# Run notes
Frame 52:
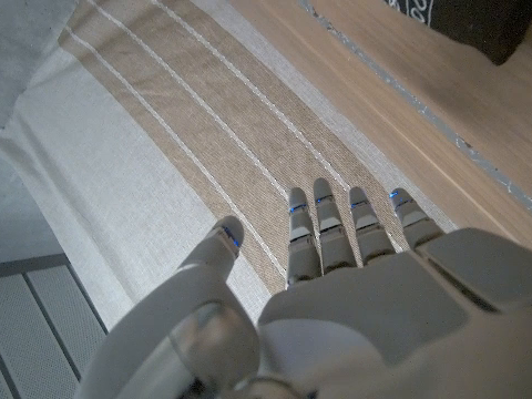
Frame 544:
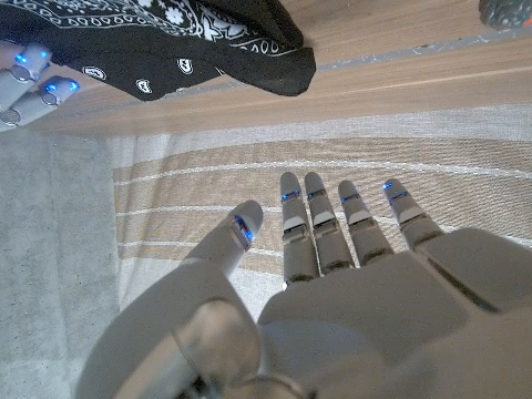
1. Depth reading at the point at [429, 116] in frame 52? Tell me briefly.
It's roughly 22.4 cm from the lens.
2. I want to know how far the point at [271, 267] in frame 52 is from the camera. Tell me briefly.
That's 55.2 cm.
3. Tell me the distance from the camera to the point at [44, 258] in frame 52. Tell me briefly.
Its depth is about 135.7 cm.
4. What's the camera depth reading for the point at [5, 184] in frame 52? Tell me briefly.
The depth is 104.5 cm.
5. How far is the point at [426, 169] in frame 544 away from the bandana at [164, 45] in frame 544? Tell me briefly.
Straight line: 47.3 cm.
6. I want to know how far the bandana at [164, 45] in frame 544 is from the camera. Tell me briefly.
Around 24.1 cm.
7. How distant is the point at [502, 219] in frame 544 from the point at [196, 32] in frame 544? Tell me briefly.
Roughly 54.2 cm in a straight line.
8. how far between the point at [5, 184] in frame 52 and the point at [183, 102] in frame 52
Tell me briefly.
Estimated: 87.6 cm.
